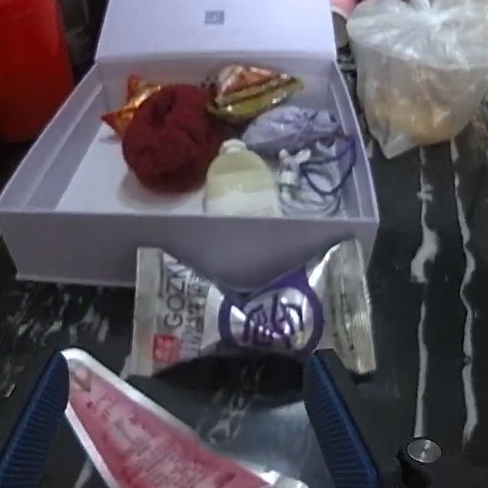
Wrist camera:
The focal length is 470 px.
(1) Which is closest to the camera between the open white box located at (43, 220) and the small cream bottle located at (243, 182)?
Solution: open white box
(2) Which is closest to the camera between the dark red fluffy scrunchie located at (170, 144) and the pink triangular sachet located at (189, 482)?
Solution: pink triangular sachet
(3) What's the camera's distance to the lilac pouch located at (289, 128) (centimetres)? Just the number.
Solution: 34.3
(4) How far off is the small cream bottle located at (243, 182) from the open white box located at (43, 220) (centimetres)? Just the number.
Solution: 13.5
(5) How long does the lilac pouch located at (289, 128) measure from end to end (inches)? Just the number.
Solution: 2.9
